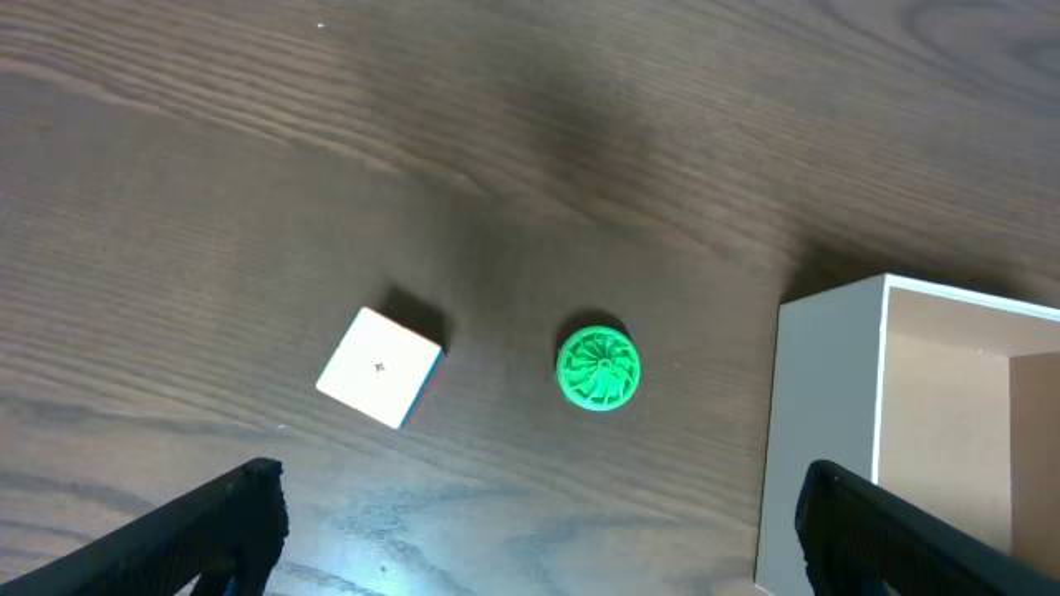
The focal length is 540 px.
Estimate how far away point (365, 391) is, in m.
0.287
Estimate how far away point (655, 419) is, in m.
0.354
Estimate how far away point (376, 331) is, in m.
0.293
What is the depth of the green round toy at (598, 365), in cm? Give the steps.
Physical size ≈ 5.0 cm
Opposite edges: (598, 326), (598, 409)
Apparent size = 409 − 326 = 83 px
Distance from the camera = focal length × physical size ÷ apparent size = 540 × 5.0 ÷ 83 = 32.5 cm
